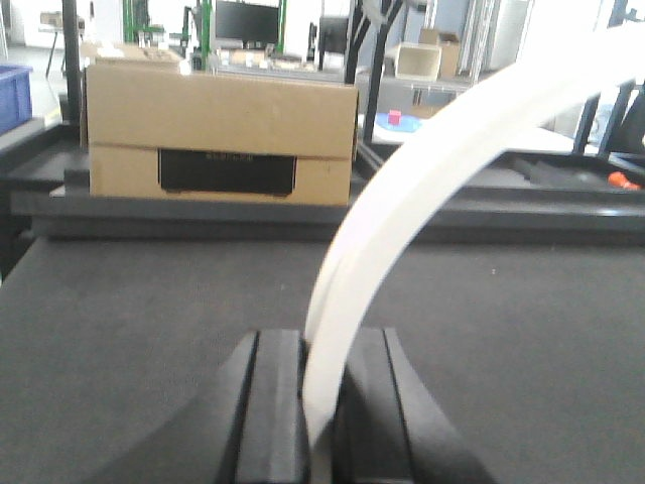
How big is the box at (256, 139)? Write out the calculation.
Actual size ≈ 44.6 cm
Endpoints: (89, 129), (353, 146)
Size in the image = sqrt((353 - 89)^2 + (146 - 129)^2) = 265 px
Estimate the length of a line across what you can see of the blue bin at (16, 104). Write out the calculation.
Actual size ≈ 18.2 cm
Endpoints: (16, 66), (16, 126)
Size in the image = 126 - 66 = 60 px
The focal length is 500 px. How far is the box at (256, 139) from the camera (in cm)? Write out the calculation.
Distance from the camera = focal length * actual size / size in the image = 500 * 44.6 / 265 = 84.2 cm
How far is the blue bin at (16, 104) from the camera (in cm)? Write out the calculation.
Distance from the camera = focal length * actual size / size in the image = 500 * 18.2 / 60 = 151.7 cm
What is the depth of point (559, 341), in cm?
71.1
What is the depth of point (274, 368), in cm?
9.1
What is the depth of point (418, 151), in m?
0.09
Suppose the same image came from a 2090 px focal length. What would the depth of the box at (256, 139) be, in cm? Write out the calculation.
Distance from the camera = focal length * actual size / size in the image = 2090 * 44.6 / 265 = 351.8 cm
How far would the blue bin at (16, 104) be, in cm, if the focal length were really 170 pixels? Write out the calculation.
Distance from the camera = focal length * actual size / size in the image = 170 * 18.2 / 60 = 51.6 cm
